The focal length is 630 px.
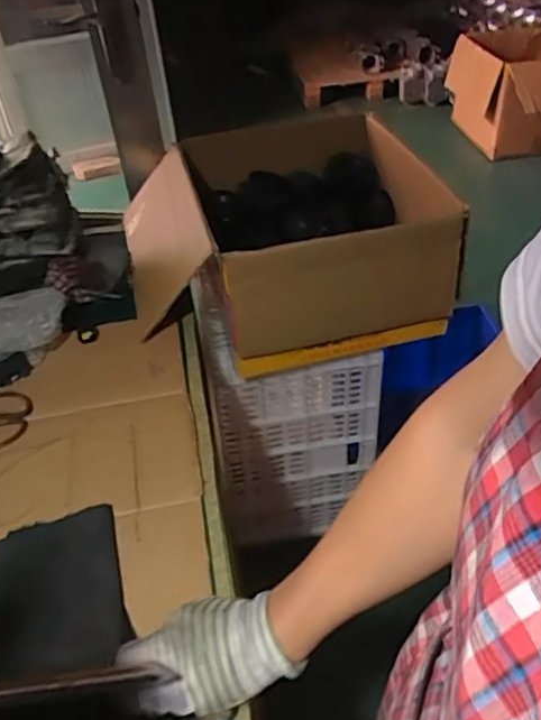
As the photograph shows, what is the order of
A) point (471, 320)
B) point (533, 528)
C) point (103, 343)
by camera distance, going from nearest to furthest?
point (533, 528) < point (103, 343) < point (471, 320)

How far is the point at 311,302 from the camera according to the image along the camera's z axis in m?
1.00

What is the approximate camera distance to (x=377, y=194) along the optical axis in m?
1.27

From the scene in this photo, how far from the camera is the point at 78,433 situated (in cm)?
87.9

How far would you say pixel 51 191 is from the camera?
3.561 feet

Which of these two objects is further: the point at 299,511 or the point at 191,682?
the point at 299,511

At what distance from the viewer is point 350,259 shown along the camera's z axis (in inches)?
37.97

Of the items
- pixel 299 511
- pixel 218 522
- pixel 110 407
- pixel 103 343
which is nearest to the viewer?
pixel 218 522

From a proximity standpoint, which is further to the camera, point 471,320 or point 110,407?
point 471,320

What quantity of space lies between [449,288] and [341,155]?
44.1 centimetres

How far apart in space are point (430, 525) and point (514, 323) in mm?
150

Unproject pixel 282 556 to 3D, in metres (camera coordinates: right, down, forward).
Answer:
(0.028, 0.434, 1.438)

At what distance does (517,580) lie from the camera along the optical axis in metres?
0.20

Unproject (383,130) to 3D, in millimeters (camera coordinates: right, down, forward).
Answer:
(229, -467, 1250)

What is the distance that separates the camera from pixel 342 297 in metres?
1.01

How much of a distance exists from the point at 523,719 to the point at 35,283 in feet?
3.62

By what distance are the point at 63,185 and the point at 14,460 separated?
522mm

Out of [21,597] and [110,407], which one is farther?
[110,407]

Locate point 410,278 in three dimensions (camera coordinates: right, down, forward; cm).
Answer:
(22.7, -13.3, 101.2)

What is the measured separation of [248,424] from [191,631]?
75.4cm

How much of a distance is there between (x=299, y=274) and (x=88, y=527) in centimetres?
45.9

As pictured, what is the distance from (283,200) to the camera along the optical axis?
1265mm

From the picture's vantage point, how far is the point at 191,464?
0.82 m
